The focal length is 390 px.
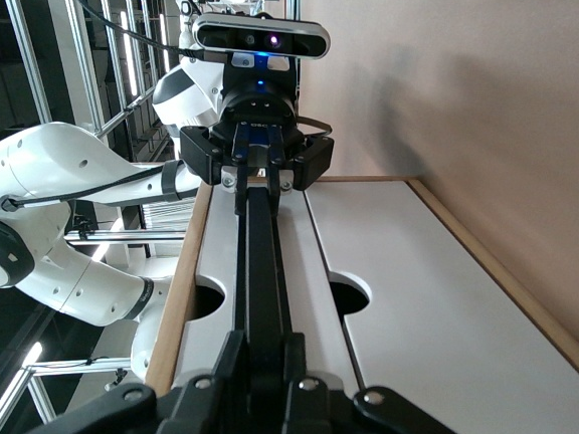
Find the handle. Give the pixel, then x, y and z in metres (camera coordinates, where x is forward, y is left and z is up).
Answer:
[260, 261], at (0.192, 0.014, -0.022)

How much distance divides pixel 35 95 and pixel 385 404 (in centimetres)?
219.0

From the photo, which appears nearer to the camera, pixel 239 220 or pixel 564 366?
pixel 564 366

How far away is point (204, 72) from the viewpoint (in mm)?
432

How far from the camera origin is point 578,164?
0.183 m

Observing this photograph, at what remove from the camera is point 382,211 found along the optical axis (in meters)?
0.304

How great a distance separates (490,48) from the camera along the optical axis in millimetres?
249

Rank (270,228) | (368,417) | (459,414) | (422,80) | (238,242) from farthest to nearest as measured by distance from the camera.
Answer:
(422,80)
(238,242)
(270,228)
(459,414)
(368,417)

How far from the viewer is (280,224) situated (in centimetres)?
28.3

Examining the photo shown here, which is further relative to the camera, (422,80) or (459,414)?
(422,80)

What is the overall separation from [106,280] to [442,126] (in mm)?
600

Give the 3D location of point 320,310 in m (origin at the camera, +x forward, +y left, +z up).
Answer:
(0.202, -0.016, -0.049)

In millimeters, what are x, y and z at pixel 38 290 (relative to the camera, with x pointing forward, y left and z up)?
(596, 386, -114)

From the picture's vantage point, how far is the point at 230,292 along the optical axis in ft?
0.699

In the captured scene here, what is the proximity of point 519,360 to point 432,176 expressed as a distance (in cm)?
19.2

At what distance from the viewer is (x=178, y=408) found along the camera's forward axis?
107mm

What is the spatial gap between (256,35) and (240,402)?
25.1 cm

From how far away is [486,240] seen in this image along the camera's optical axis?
26.1 centimetres
